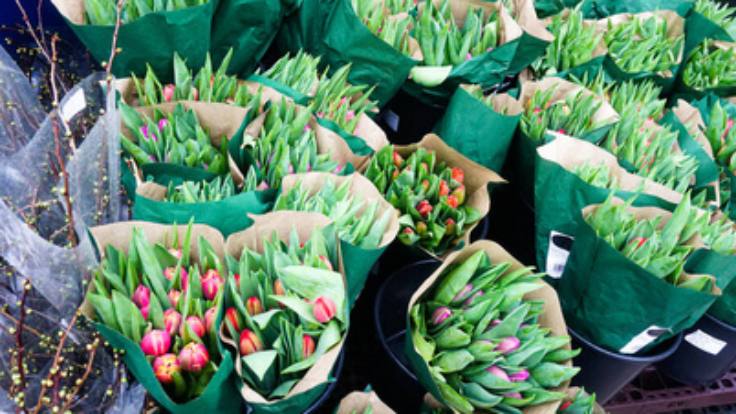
### Estimate the physical length of the price tag at (643, 339) from the picture.
Probably 9 cm.

